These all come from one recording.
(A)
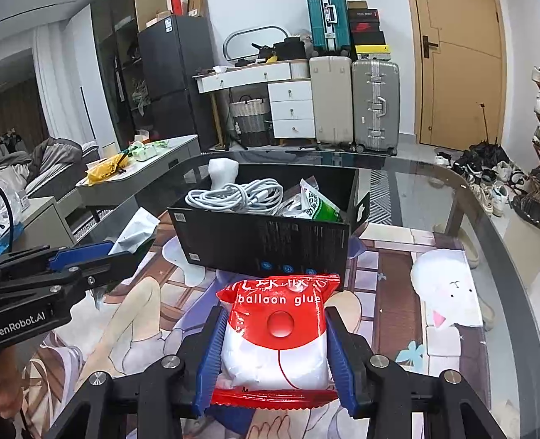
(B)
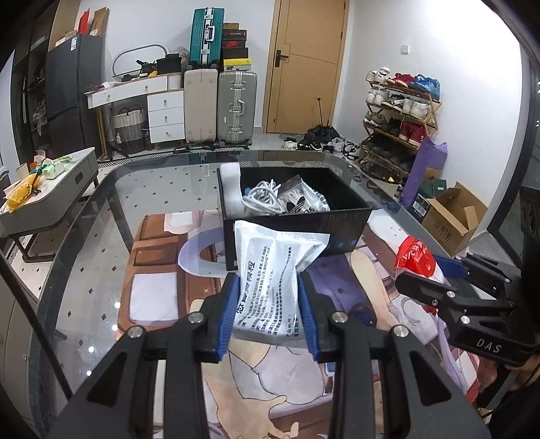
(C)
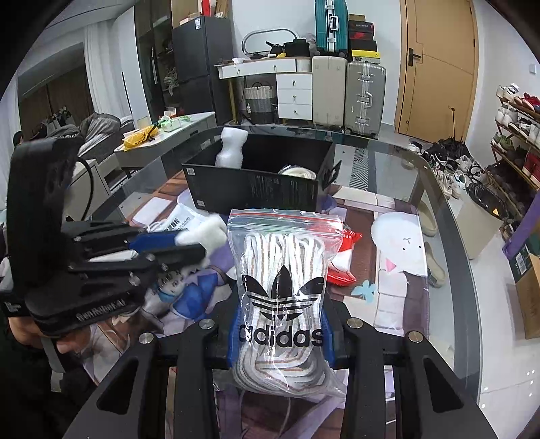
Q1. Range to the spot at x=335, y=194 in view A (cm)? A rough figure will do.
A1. I'd estimate 30 centimetres.

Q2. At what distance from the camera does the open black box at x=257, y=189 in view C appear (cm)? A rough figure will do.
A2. Close to 22 centimetres.

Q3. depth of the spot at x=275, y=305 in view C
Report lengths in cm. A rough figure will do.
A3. It's roughly 10 centimetres from the lens.

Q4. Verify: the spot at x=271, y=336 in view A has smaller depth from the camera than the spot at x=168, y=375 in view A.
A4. nope

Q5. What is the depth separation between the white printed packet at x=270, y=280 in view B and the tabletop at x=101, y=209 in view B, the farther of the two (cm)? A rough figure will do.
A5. Roughly 21 centimetres.

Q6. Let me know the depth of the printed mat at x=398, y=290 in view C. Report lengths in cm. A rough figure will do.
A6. I'd say 18 centimetres.

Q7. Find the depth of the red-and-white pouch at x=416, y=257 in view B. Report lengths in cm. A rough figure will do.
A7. Roughly 14 centimetres from the viewpoint.

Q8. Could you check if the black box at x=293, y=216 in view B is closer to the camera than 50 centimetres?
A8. yep

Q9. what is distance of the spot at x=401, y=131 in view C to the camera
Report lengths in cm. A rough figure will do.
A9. The spot at x=401, y=131 in view C sits about 184 centimetres away.

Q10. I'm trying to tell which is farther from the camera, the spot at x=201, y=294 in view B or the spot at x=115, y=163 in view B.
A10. The more distant is the spot at x=115, y=163 in view B.

